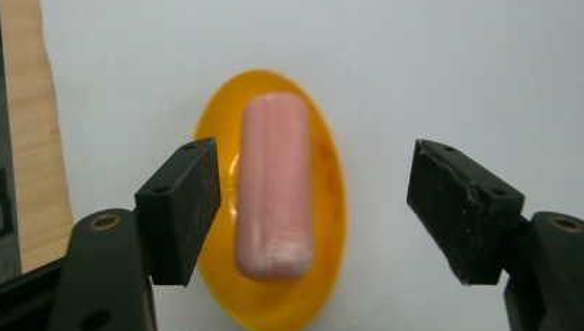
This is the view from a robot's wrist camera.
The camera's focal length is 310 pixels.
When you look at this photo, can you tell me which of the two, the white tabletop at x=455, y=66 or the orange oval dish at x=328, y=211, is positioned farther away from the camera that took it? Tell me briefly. The white tabletop, it's more distant.
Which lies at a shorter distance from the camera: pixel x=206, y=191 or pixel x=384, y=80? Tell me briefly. Pixel x=206, y=191 is the nearer one.
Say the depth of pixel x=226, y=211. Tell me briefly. 17.0 cm or so.
